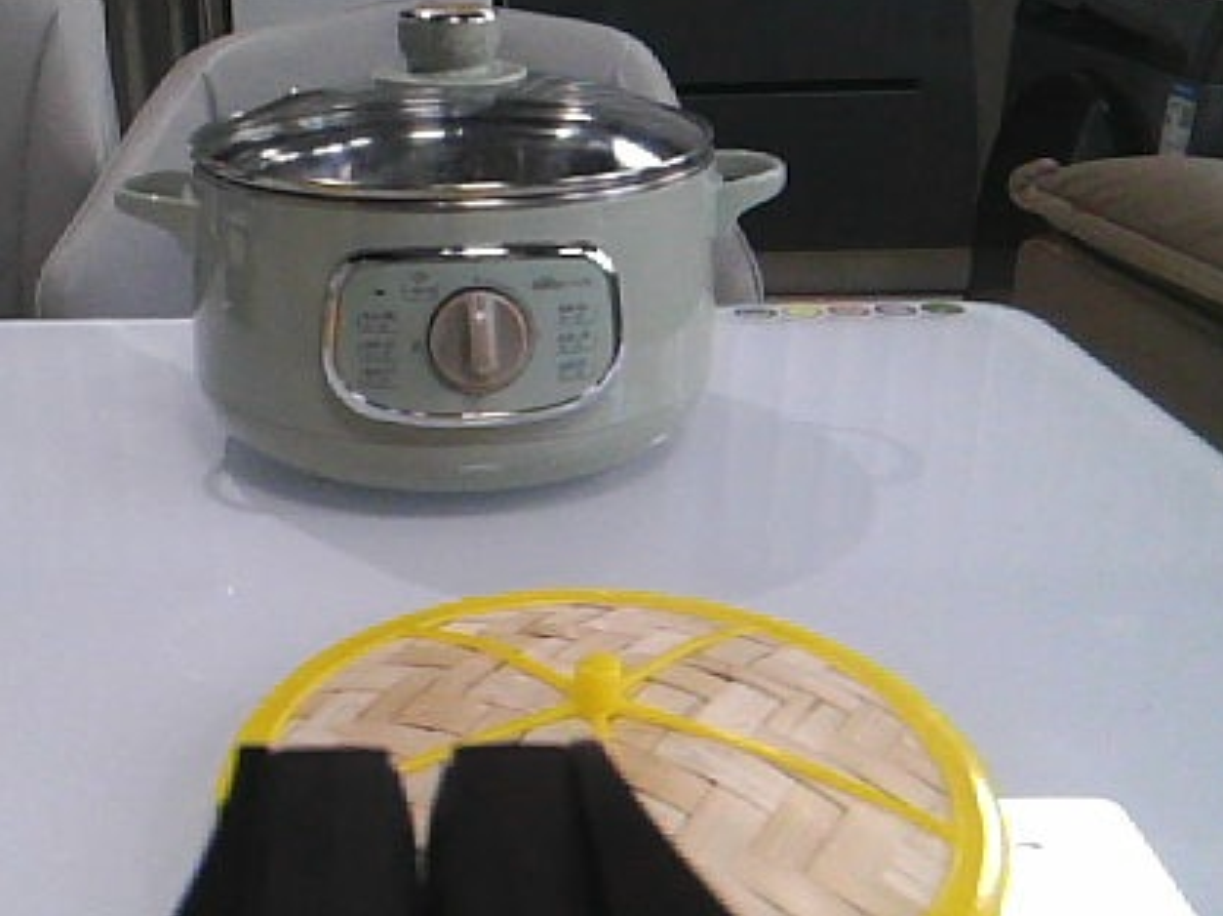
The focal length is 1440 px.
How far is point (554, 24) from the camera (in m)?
1.042
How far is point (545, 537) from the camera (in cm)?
60.1
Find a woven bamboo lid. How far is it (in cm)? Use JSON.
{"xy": [808, 782], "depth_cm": 38.9}
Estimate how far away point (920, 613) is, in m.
0.536
